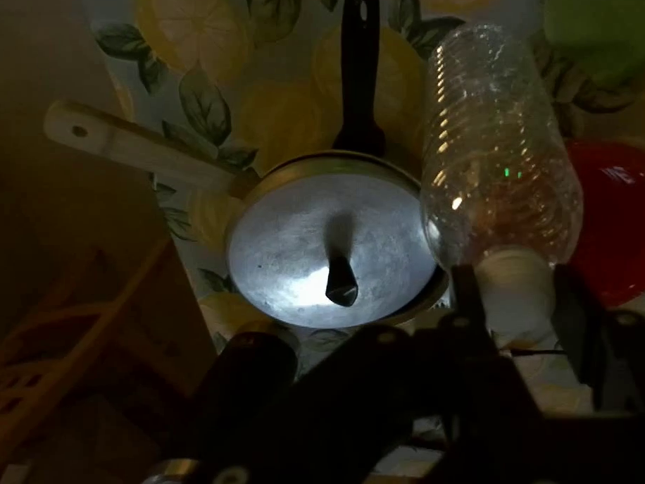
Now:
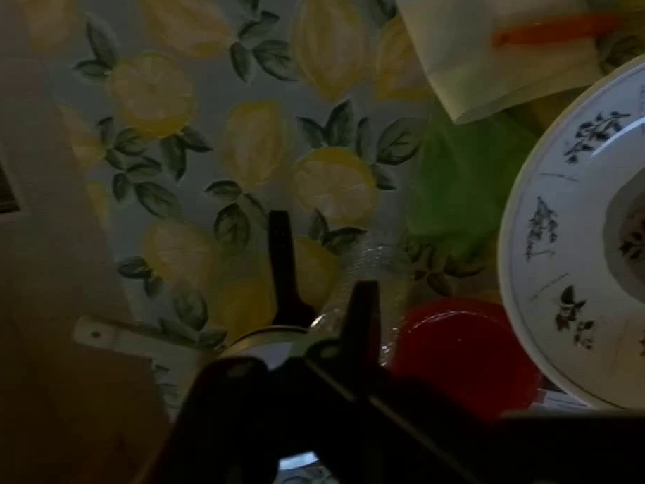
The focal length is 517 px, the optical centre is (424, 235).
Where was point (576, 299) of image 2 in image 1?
out of view
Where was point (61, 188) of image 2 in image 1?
out of view
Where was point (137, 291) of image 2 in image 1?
[129, 78]
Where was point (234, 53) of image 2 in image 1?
out of view
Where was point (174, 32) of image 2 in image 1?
out of view
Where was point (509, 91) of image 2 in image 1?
out of view
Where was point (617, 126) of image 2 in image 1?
out of view
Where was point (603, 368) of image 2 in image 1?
out of view
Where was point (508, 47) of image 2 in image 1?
out of view
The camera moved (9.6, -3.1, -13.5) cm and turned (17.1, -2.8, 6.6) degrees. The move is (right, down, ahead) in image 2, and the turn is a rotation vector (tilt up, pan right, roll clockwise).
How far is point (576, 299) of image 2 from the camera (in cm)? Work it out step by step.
In image 1: out of view, so can't triangulate
Depth ≈ 47.7 cm
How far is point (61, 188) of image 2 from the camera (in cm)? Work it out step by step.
In image 1: out of view, so can't triangulate
Depth ≈ 128.5 cm
